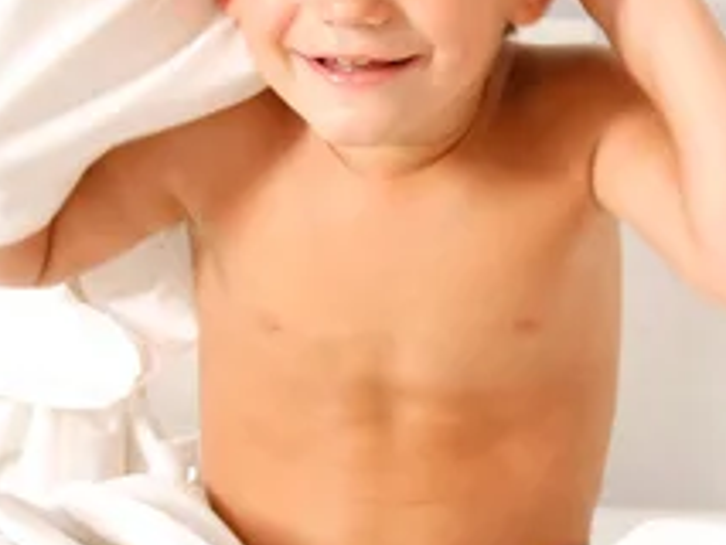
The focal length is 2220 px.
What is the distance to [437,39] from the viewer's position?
0.86 metres

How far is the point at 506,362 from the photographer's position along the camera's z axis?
0.96 m

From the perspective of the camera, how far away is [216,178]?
0.99 meters

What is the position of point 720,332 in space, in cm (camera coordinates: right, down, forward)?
(23, 4, 145)

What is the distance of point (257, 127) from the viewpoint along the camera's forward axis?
0.99 meters

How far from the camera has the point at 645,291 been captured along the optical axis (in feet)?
4.75

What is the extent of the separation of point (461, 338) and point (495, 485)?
7 centimetres

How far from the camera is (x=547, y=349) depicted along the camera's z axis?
0.97 m

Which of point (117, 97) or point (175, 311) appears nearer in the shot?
point (117, 97)

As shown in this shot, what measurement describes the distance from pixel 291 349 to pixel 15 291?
156 millimetres

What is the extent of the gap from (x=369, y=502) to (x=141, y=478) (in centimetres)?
11

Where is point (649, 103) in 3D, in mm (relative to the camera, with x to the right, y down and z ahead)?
(121, -71, 940)

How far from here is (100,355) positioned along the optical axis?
1.07 metres

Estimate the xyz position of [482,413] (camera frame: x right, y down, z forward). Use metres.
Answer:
(0.05, 0.06, 0.97)

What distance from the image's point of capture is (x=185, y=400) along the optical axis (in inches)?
55.9

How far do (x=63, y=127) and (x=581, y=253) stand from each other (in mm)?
232

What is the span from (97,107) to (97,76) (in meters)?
0.01

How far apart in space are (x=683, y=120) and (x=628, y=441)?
62 centimetres

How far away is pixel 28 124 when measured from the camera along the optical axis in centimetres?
91
